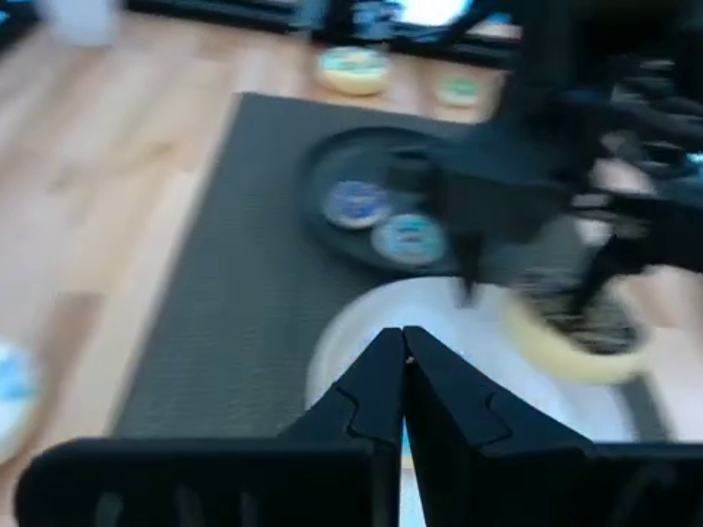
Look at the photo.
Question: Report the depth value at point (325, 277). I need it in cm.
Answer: 36.6

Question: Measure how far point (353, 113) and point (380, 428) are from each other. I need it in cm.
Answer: 51.9

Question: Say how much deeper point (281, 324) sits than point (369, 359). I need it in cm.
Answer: 24.6

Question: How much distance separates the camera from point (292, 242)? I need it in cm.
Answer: 38.8

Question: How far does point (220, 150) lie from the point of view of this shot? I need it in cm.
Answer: 46.0

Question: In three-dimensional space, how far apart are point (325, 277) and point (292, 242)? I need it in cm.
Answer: 4.6

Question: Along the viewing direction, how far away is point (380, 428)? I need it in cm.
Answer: 6.2

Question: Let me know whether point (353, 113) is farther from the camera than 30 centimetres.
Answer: Yep.

